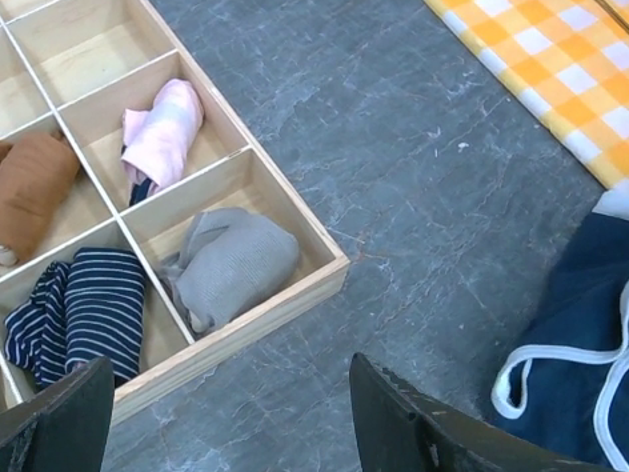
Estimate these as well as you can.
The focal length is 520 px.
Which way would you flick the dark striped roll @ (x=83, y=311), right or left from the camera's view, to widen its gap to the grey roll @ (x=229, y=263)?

left

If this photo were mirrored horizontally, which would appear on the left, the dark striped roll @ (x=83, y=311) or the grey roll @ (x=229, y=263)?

the grey roll

